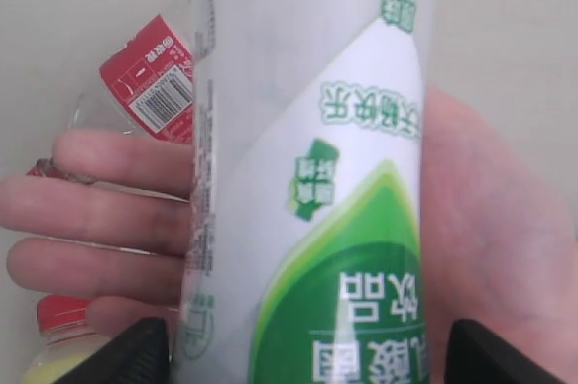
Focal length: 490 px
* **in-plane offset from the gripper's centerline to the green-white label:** Right: 0.1 centimetres / up: 3.6 centimetres
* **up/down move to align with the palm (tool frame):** Up: 2.3 centimetres
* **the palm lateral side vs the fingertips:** Right
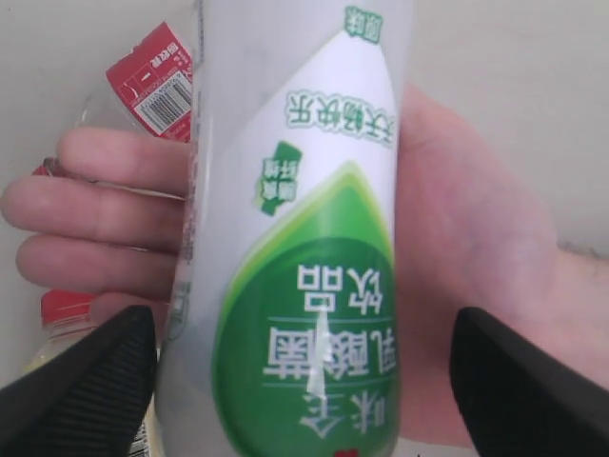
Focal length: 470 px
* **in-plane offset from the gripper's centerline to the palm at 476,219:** Right: 4.6 centimetres / up: 2.7 centimetres
